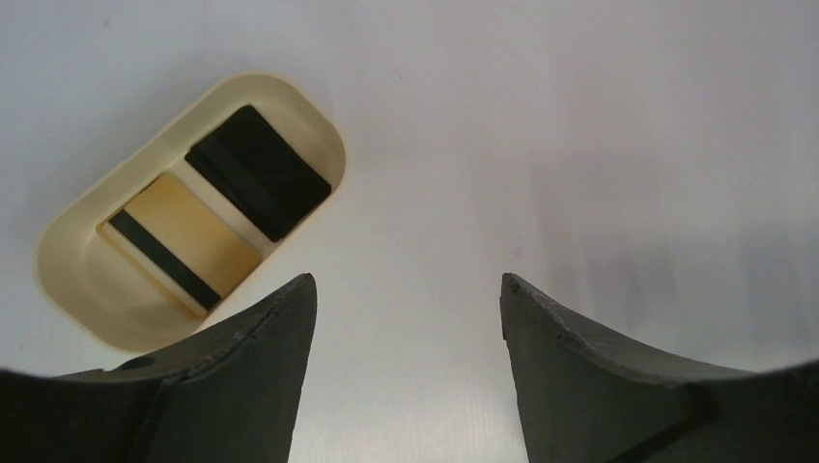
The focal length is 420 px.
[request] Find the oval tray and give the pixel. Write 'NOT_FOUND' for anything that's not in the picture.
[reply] <60, 265>
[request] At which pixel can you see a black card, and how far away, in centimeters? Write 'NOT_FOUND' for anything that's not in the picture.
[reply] <259, 172>, 30 centimetres
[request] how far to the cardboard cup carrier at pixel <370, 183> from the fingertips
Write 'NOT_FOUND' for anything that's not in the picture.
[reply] NOT_FOUND
